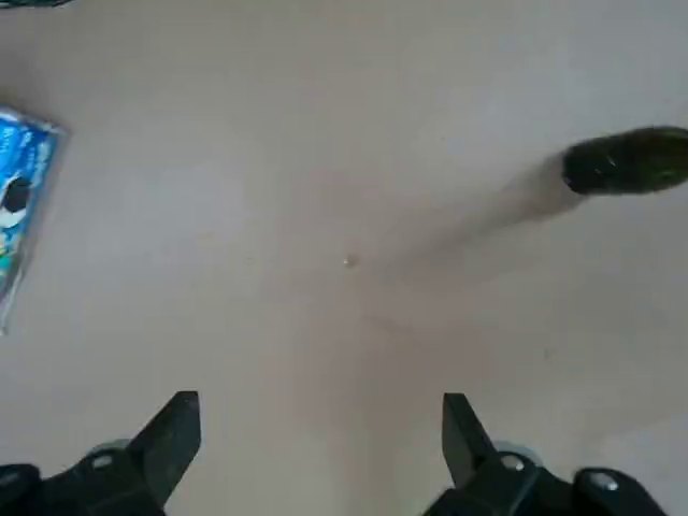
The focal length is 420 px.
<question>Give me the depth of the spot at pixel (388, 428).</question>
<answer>68 cm.</answer>
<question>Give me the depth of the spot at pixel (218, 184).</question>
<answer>60 cm.</answer>
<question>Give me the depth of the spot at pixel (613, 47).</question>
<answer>63 cm.</answer>
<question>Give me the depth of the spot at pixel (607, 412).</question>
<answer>71 cm.</answer>
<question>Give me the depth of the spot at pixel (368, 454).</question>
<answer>68 cm.</answer>
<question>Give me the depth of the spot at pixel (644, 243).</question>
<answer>68 cm.</answer>
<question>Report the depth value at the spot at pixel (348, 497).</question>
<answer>68 cm.</answer>
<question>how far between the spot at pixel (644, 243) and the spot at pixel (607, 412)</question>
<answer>29 cm.</answer>
